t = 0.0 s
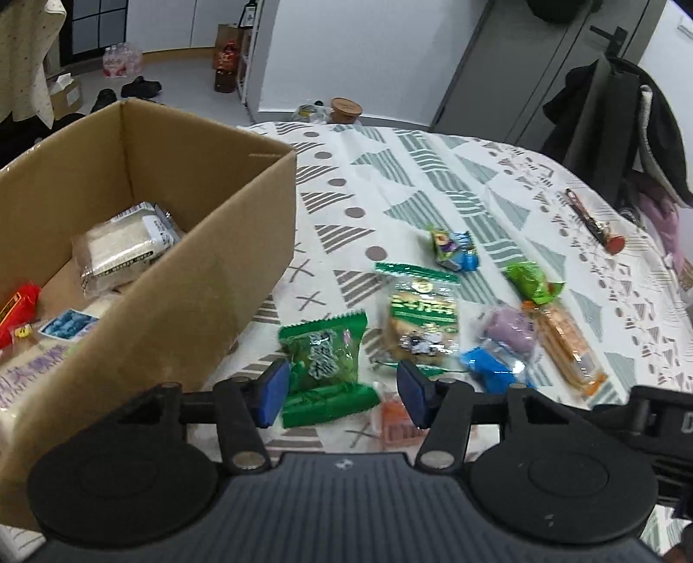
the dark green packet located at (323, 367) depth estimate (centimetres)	15.8
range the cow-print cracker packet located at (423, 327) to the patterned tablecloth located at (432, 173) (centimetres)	24.6
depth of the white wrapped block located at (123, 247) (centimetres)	16.4
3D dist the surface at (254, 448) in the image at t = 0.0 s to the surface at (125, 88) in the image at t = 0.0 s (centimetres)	185.2
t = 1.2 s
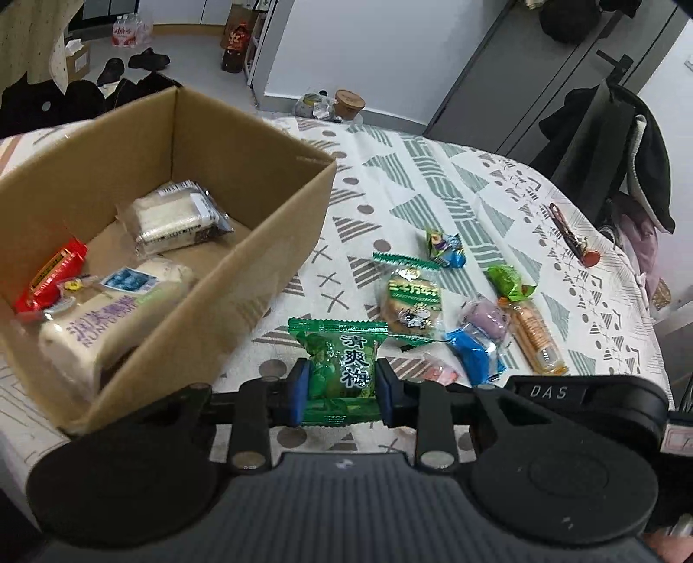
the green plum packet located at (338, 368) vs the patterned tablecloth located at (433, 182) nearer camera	green plum packet
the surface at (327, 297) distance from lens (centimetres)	25.1
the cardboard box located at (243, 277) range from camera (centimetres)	14.3
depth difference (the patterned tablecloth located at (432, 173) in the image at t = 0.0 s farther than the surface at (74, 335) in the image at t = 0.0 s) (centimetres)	25.4
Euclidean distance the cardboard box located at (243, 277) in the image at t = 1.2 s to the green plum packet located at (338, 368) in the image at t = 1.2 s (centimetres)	6.0
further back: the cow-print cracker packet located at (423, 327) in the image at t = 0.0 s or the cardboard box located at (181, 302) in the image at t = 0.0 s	cow-print cracker packet
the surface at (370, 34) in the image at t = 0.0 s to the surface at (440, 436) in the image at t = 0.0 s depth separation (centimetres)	93.8
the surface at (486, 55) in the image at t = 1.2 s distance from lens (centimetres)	114.5
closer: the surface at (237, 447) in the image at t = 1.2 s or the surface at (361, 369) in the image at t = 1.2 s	surface at (237, 447) in the image at t = 1.2 s
